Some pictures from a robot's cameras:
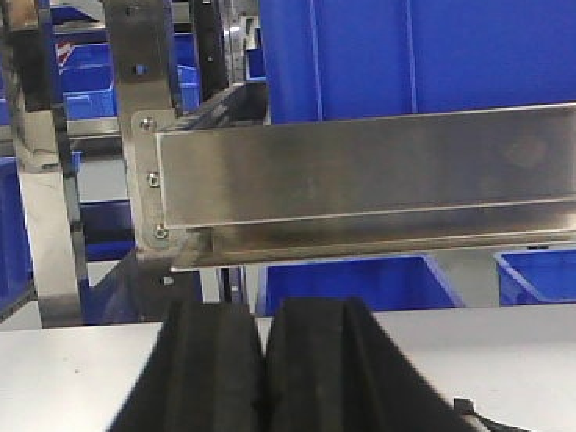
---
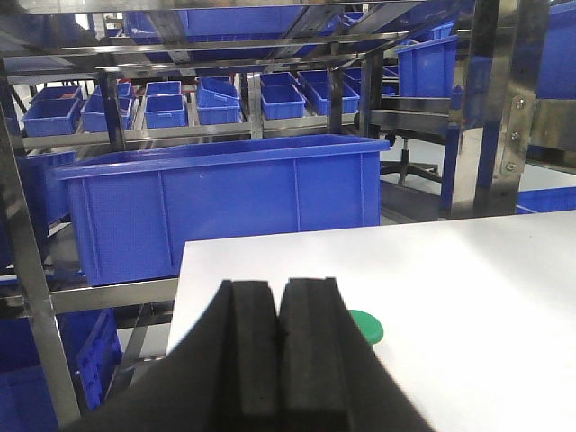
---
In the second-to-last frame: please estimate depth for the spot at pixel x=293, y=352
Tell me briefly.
Looks like 102 mm.
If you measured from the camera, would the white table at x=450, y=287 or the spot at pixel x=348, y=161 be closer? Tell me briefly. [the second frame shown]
The white table at x=450, y=287 is closest.
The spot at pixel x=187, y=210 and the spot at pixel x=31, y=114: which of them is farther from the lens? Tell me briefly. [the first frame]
That's the spot at pixel x=31, y=114.
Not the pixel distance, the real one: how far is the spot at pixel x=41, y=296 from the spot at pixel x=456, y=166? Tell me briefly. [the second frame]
It comes to 630 mm.
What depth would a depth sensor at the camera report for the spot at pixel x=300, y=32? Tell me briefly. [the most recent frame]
853 mm.
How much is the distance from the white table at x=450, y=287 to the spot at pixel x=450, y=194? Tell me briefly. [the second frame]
Just about 238 mm.
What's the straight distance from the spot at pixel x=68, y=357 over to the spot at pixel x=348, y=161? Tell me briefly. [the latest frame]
Around 518 mm.
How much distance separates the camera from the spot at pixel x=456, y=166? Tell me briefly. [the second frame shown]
Roughly 668 mm.
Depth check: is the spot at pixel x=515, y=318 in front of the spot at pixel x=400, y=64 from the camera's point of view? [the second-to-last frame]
No
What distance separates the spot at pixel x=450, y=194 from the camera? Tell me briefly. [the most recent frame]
691 mm or so.
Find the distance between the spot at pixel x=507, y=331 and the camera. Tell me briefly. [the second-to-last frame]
The depth is 602 mm.
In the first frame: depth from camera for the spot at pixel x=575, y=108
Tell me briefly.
Its depth is about 530 mm.
